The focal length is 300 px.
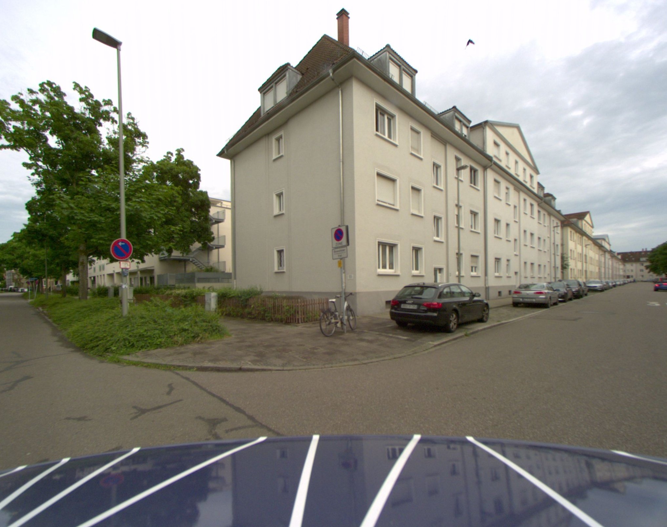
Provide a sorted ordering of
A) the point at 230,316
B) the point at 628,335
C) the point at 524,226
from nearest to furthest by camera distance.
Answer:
1. the point at 628,335
2. the point at 230,316
3. the point at 524,226

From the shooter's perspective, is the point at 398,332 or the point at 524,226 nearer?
the point at 398,332

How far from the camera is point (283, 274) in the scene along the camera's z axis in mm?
15727

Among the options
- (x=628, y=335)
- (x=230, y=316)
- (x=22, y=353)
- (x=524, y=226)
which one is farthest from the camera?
(x=524, y=226)

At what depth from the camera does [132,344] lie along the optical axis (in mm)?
6811

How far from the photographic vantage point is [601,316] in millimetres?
14027

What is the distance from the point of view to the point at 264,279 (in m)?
16.9

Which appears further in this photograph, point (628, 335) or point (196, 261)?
point (196, 261)

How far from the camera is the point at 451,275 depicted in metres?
18.5

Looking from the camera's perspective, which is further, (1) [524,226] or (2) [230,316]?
(1) [524,226]

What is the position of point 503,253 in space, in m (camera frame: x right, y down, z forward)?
(13.47, -0.68, 24.93)

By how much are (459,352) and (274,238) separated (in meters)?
11.7

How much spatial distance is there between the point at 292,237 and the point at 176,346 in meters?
8.88

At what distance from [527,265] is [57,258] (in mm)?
45198

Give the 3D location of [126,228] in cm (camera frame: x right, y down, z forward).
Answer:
(-747, -123, 1043)

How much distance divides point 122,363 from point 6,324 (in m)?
12.5

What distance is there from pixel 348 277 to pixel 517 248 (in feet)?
74.0

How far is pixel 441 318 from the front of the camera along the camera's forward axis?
8.17 m

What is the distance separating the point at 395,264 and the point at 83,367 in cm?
1217

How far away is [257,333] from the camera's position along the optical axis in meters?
9.27

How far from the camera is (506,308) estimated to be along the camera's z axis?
18.2 meters

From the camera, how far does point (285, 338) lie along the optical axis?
859 cm

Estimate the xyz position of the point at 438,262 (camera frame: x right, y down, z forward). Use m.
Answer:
(5.96, 0.00, 17.67)
